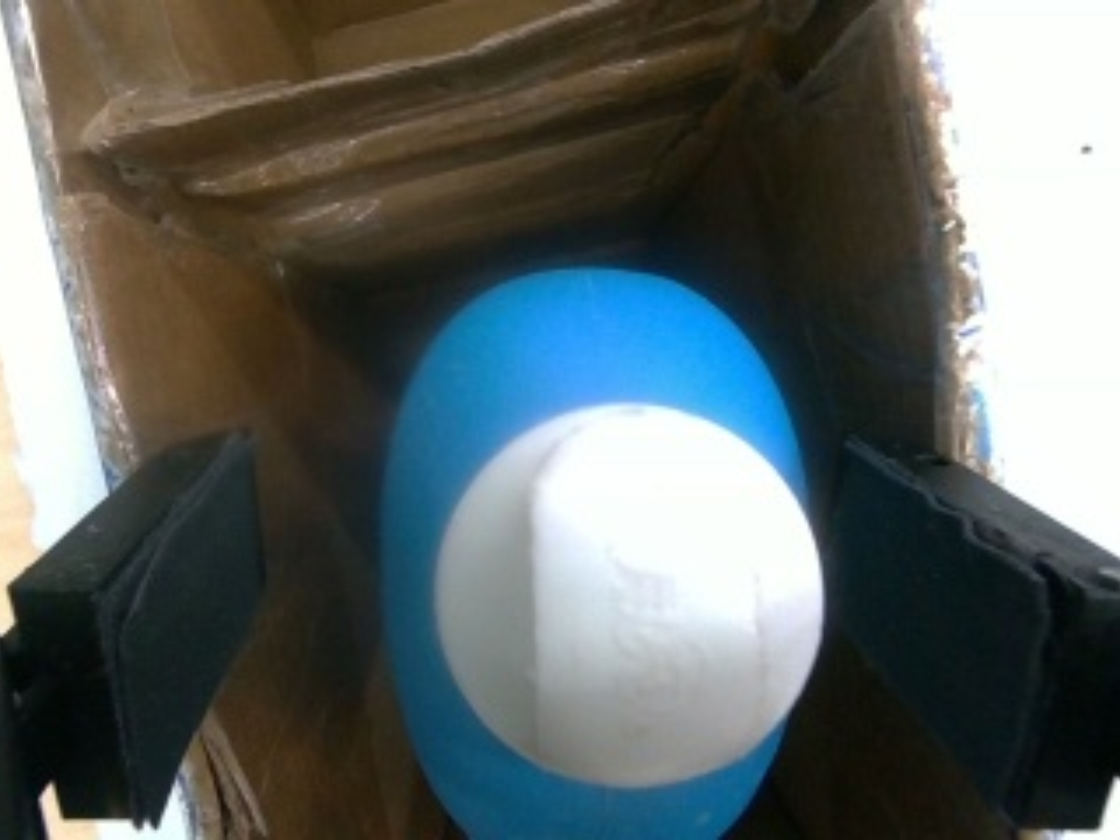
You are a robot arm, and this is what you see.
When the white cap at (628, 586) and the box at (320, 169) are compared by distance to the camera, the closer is the white cap.
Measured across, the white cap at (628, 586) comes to 1 inch.
